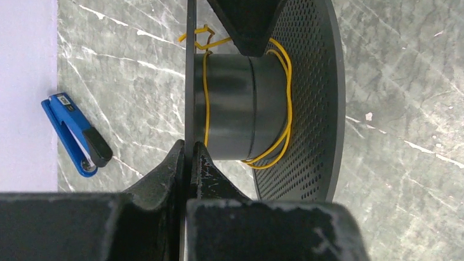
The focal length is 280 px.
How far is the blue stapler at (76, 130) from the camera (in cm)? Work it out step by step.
True span ≈ 14.1 cm
Endpoints: (55, 95), (98, 167)
Span in the image = √((98 − 55)² + (167 − 95)²) = 84 px
Depth = focal length × true span ÷ span in the image = 280 × 14.1 ÷ 84 = 47.0 cm
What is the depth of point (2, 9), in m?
0.371
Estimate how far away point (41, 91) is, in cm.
47.4
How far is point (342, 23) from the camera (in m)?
0.250
